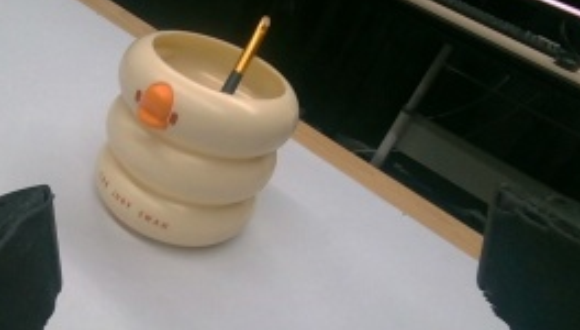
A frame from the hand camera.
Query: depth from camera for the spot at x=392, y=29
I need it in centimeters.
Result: ~196.6 centimeters
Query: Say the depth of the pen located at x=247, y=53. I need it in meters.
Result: ~0.295 meters
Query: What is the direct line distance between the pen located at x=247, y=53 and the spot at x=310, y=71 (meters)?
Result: ~1.867 meters
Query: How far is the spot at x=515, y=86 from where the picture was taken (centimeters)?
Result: ~171.9 centimeters
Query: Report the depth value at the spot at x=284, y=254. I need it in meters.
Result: ~0.315 meters
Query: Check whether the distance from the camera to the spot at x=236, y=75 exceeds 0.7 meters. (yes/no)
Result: no
